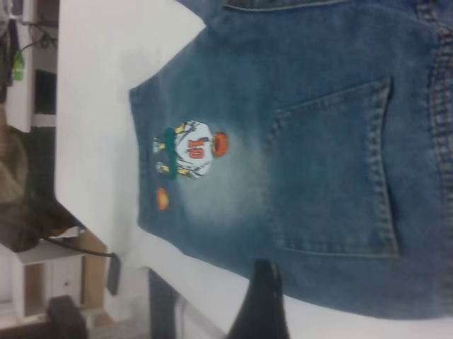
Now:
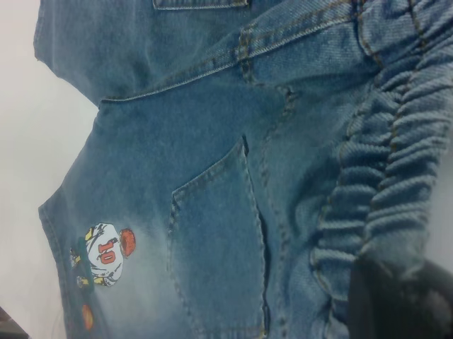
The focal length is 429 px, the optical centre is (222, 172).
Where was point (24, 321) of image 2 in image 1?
[99, 230]
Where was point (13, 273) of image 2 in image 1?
[90, 185]
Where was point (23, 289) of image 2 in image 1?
[100, 200]
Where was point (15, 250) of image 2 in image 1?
[94, 163]
